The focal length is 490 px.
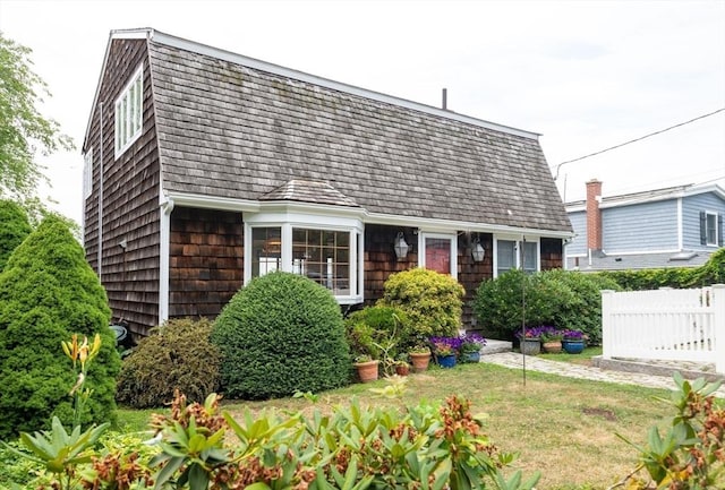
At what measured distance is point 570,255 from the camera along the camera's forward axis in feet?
73.9

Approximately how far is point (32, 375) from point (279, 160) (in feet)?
18.6

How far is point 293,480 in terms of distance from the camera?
111 centimetres

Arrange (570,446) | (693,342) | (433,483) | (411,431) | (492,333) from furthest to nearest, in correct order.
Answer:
(492,333), (693,342), (570,446), (411,431), (433,483)

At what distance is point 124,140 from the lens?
1013cm

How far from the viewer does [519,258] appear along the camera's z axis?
1248cm

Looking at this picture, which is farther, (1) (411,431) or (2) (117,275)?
(2) (117,275)

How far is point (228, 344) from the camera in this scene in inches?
258

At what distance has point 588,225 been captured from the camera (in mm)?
21125

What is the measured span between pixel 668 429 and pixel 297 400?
529 centimetres

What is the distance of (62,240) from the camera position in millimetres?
4844

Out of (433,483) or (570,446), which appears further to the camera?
(570,446)

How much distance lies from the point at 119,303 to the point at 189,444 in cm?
1014

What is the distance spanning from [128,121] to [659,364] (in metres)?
10.5

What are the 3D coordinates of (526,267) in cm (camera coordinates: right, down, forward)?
(422, 58, 1254)

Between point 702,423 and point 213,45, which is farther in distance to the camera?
point 213,45

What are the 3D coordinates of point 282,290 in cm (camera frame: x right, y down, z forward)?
(-113, 64, 689)

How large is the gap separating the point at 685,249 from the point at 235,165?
1788 cm

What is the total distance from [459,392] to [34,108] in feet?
54.6

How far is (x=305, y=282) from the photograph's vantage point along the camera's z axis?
23.5 feet

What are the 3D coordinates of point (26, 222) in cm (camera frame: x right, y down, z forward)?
(-487, -33, 706)

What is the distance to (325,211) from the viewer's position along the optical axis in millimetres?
8367

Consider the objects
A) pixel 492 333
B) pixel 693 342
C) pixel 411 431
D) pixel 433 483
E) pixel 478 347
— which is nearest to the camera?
pixel 433 483
